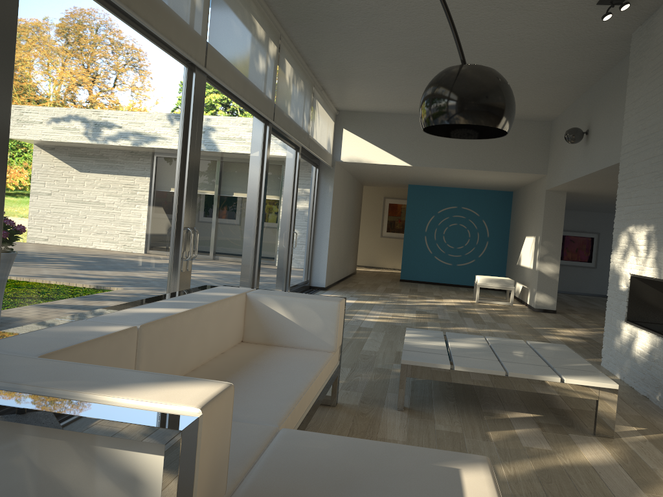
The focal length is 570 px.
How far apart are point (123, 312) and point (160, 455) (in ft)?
3.87

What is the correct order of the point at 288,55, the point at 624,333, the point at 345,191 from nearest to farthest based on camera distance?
the point at 624,333 < the point at 288,55 < the point at 345,191

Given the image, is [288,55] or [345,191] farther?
[345,191]

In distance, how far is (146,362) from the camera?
2073mm

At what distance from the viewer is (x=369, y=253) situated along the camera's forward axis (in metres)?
16.9

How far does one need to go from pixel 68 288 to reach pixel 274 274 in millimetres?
4348

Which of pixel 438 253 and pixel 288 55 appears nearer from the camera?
pixel 288 55

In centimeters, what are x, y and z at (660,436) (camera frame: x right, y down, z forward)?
(191, 114, 334)

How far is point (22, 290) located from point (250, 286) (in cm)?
342

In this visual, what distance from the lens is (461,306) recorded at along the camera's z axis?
9.09m

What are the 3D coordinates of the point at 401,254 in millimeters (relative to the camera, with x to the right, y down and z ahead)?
(2032, 395, 16764)

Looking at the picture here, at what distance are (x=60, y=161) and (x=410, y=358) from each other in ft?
7.20

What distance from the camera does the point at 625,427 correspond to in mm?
3463

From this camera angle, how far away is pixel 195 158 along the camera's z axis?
4046mm

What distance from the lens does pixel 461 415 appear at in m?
3.42

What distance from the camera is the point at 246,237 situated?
5.53 m

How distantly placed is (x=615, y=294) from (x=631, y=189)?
929 mm

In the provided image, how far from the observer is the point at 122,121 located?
3.14m

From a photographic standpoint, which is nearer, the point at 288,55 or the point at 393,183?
the point at 288,55

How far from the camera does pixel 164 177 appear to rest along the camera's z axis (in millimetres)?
3690

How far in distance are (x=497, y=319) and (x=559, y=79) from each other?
3.21m

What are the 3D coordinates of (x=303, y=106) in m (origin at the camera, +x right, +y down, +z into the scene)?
(-0.35, -1.69, 7.21)

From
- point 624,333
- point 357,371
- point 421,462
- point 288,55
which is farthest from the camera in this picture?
point 288,55
